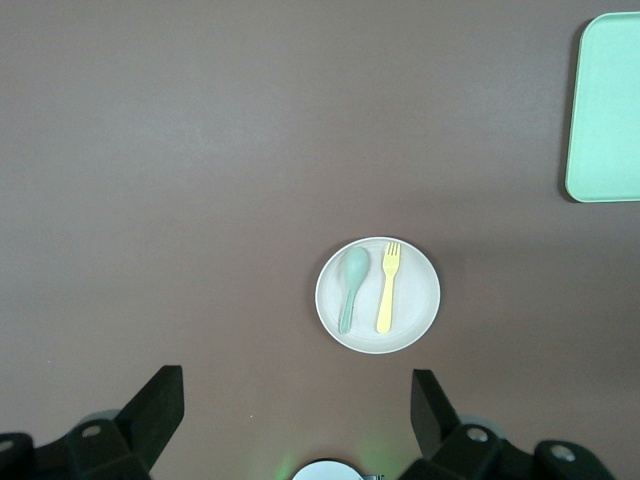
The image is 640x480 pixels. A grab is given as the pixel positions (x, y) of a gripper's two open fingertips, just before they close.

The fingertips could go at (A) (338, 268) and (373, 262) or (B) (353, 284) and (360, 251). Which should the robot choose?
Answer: A

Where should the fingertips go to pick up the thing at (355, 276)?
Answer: [[333, 270], [378, 264]]

